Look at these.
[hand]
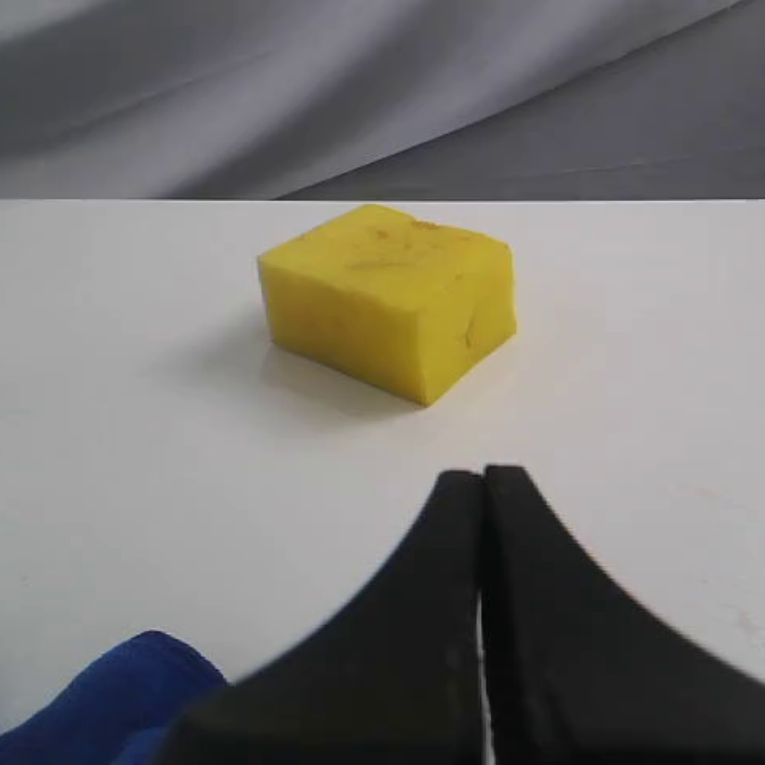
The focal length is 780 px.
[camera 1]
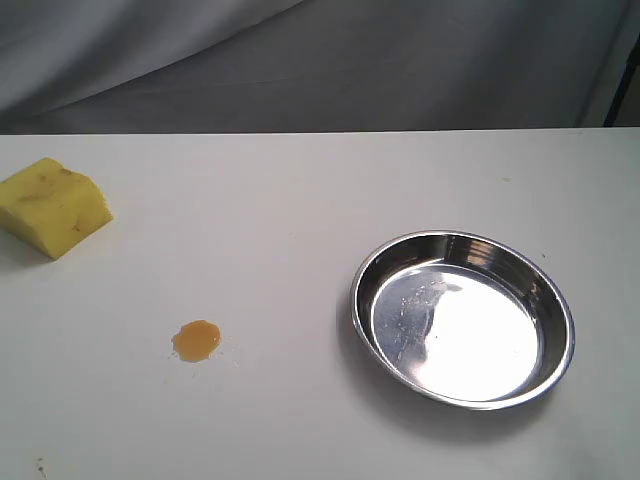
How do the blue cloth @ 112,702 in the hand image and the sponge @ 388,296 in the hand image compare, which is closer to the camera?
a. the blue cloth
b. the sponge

a. the blue cloth

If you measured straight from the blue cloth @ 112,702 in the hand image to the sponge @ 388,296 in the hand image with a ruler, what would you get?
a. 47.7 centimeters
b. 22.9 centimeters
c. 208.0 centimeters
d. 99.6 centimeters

b. 22.9 centimeters

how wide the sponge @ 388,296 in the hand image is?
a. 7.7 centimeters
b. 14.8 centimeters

b. 14.8 centimeters

